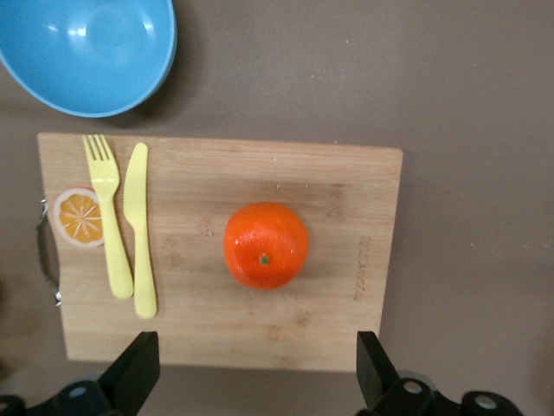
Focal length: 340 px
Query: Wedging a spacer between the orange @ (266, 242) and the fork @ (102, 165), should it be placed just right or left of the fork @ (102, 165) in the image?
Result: right
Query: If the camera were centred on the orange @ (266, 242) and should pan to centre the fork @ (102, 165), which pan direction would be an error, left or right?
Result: right
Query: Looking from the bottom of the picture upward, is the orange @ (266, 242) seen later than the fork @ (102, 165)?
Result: no
